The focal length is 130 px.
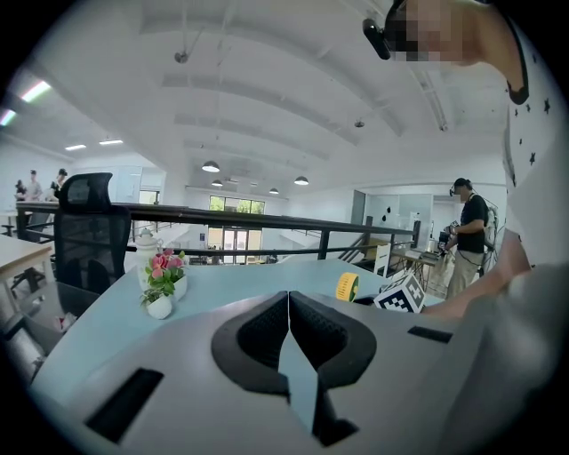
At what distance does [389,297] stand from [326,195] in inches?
220.06

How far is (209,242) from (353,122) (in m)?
7.757

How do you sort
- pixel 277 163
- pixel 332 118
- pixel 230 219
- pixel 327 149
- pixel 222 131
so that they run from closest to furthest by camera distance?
1. pixel 230 219
2. pixel 332 118
3. pixel 222 131
4. pixel 327 149
5. pixel 277 163

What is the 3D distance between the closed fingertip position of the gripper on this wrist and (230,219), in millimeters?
657

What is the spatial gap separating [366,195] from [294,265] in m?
5.707

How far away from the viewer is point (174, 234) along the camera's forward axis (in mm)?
4384

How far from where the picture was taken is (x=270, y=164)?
5.692 m

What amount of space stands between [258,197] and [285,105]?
4.321m

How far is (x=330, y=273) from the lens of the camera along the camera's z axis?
2.224 ft

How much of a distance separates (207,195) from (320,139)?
5337 mm

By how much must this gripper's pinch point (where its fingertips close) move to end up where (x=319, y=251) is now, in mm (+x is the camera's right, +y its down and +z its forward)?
(260, 145, 906)

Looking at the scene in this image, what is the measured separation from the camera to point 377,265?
3.673 ft

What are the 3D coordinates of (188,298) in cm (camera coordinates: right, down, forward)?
(-29.5, 22.1, 32.7)

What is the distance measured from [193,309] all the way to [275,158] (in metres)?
5.573

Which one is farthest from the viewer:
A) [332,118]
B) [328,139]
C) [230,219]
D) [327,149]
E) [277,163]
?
[277,163]

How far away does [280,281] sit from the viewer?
0.542m

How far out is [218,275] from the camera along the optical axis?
0.512 metres

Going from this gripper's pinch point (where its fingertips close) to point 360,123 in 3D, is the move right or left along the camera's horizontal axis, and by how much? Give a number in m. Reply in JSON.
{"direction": "right", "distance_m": 1.382}

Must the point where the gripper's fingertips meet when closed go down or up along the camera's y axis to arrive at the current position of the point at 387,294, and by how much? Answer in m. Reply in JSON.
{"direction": "down", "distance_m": 0.075}

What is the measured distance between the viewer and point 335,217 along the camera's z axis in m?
5.032

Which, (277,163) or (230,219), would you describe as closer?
(230,219)

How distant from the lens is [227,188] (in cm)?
586.5

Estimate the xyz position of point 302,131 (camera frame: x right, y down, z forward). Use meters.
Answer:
(0.534, -2.880, 3.574)

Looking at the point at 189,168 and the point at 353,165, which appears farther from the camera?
the point at 189,168

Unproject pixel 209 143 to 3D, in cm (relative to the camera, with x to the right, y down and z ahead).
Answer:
(-265.4, -288.8, 391.9)

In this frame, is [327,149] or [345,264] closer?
[345,264]

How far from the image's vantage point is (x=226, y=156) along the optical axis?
16.133 feet
